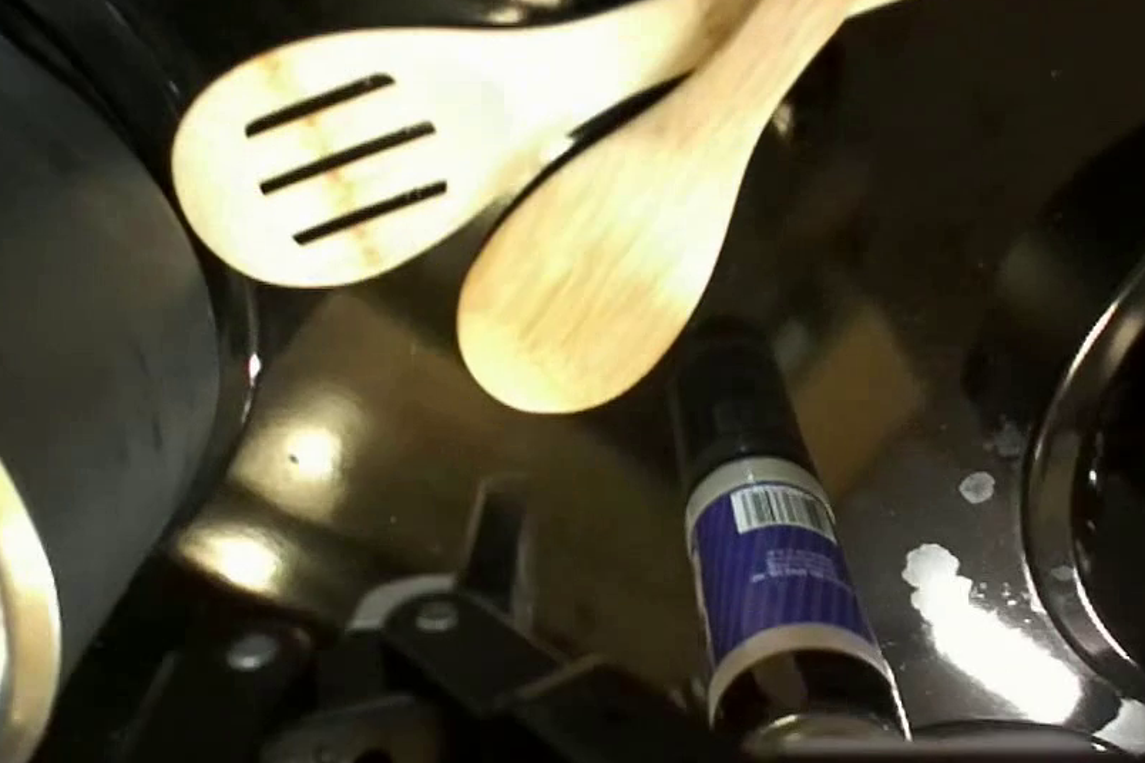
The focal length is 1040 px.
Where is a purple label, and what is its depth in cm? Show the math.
Pixel: (766, 551)
Opposite edges: (698, 583), (842, 560)
Apparent size = sqrt((842 - 698)**2 + (583 - 560)**2) = 146 px
True size ~ 4.0 cm
Distance from the camera = focal length * true size / apparent size = 1040 * 4.0 / 146 = 28.5 cm
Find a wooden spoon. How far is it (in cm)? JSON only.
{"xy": [590, 274], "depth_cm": 28.2}
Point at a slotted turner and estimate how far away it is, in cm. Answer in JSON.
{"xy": [355, 143], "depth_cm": 26.8}
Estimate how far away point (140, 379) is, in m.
0.23
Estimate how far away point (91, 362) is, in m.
0.20
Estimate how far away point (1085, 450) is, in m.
0.32
